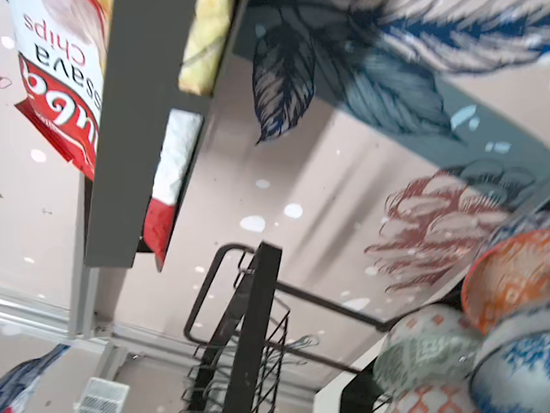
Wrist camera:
How far is the point at (12, 230) located from the point at (15, 141), in centimeters?
15.6 cm

Depth check: which is nearer the camera, the point at (15, 141) or the point at (12, 230)?
the point at (15, 141)

Tell me how far into the scene the point at (127, 24) sits, measured from the camera. Measure in centimeters.
25.1 cm

